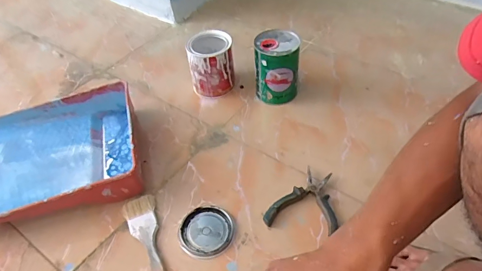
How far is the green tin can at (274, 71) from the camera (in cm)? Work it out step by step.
Edge pixels: (277, 29), (277, 104)
Actual size ≈ 17.2 cm
Apparent size = 104 − 29 = 75 px
Focal length ≈ 360 px
Depth = focal length × actual size / apparent size = 360 × 17.2 / 75 = 82.6 cm
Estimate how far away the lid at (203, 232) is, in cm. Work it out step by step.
Edge pixels: (178, 232), (234, 232)
Actual size ≈ 9.8 cm
Apparent size = 234 − 178 = 56 px
Depth = focal length × actual size / apparent size = 360 × 9.8 / 56 = 63.0 cm
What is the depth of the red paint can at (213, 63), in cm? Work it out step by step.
Edge pixels: (210, 29), (210, 97)
Actual size ≈ 16.1 cm
Apparent size = 97 − 29 = 68 px
Depth = focal length × actual size / apparent size = 360 × 16.1 / 68 = 85.2 cm
